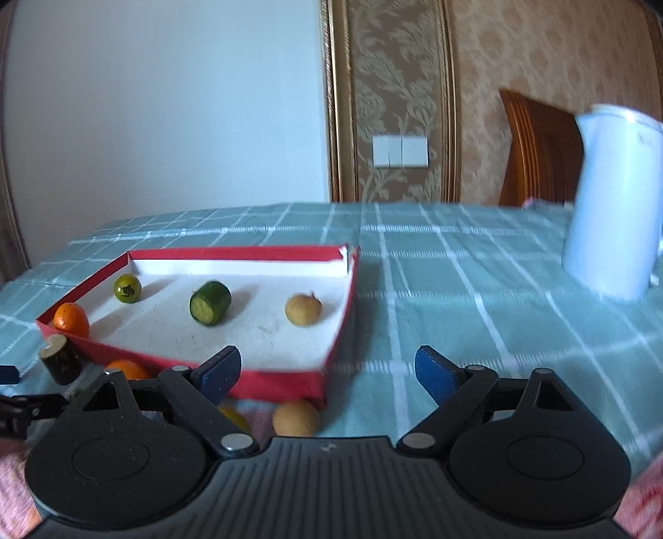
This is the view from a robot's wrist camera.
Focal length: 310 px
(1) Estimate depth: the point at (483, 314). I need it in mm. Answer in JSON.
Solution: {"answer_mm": 261}
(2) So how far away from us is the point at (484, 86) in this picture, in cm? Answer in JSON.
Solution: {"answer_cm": 80.9}
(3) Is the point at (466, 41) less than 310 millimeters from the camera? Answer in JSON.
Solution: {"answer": false}
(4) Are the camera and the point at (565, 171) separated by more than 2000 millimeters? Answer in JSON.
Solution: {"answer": false}
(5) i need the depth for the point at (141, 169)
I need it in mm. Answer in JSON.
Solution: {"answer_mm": 791}
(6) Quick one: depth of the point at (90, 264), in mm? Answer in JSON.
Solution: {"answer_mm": 426}
